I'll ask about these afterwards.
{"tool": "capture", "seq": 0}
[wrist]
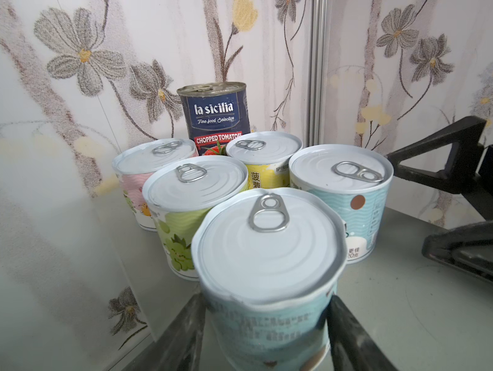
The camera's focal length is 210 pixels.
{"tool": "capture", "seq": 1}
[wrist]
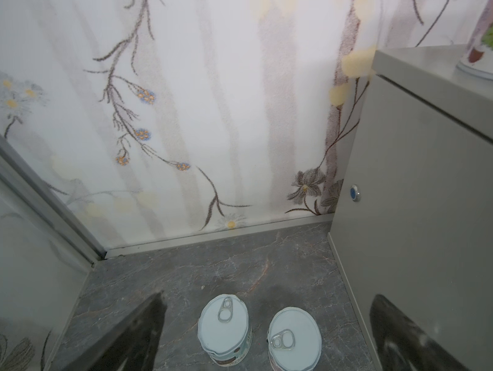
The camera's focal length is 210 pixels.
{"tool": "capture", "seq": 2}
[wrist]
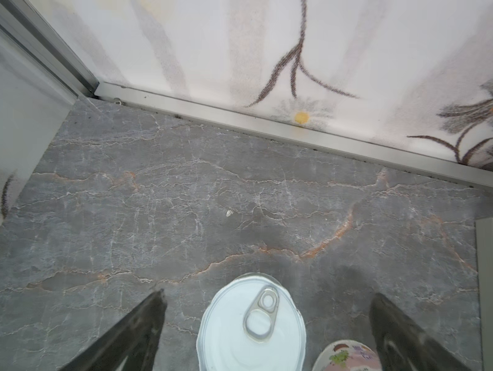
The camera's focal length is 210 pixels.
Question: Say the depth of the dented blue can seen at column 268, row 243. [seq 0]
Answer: About 3.4 in

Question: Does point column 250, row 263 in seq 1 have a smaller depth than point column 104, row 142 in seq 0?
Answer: No

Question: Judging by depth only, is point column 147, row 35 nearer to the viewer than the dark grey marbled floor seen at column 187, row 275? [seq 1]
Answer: Yes

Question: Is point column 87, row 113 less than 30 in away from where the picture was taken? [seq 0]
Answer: Yes

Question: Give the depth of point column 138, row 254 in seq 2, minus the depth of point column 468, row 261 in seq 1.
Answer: 3.2 in

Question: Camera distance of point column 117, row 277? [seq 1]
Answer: About 17.7 in

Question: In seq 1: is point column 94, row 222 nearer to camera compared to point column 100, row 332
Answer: No

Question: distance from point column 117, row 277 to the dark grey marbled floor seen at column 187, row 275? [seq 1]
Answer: About 5.7 in

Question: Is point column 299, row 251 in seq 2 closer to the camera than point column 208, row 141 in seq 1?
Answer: Yes

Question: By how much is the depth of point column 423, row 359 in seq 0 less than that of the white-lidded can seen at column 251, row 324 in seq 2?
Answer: 1.9 in

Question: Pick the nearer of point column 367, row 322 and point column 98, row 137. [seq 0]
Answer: Point column 367, row 322

